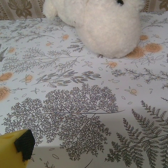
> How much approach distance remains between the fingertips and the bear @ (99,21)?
14.7 centimeters from the fingertips.
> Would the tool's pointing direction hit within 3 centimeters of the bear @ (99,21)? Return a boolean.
false
